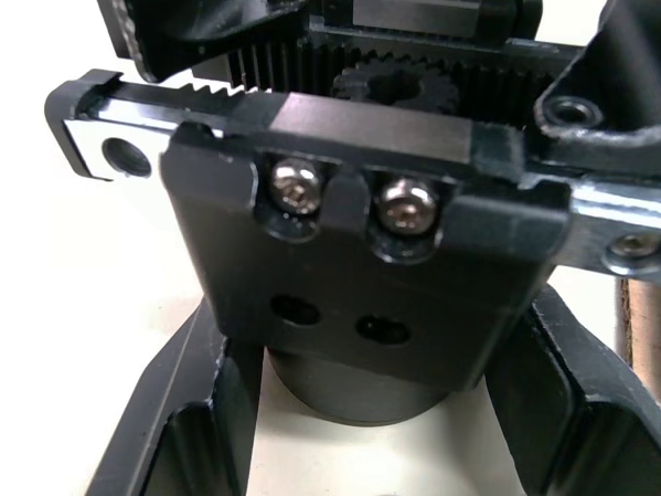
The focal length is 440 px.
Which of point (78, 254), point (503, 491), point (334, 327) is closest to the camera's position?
point (334, 327)

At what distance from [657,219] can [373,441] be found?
2.43 inches

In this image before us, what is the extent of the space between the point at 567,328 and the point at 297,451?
0.054m

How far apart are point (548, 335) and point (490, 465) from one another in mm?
34

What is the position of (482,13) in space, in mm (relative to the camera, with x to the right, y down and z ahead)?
(21, -33, 60)

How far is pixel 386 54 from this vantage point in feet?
0.221

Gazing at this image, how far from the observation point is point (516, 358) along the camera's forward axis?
0.226ft

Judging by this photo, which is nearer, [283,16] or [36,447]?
[283,16]

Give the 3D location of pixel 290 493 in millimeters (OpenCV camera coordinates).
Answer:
(-7, 45, 79)

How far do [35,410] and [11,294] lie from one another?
1.32 inches

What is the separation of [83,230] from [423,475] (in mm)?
104

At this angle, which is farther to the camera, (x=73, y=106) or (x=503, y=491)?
(x=503, y=491)

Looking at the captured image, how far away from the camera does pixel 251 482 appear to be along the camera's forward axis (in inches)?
3.15

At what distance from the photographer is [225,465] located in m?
0.063

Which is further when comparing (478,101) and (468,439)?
(468,439)

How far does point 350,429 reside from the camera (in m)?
0.087

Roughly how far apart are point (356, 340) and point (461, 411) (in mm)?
48

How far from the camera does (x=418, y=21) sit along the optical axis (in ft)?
0.209

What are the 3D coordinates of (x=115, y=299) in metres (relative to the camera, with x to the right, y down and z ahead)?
(-0.051, 0.012, 0.104)

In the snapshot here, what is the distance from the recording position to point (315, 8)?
0.066m

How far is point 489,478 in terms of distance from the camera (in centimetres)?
8.0

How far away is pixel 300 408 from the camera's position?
8.9 cm

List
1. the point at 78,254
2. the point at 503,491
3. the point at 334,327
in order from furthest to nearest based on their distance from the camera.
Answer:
the point at 78,254
the point at 503,491
the point at 334,327
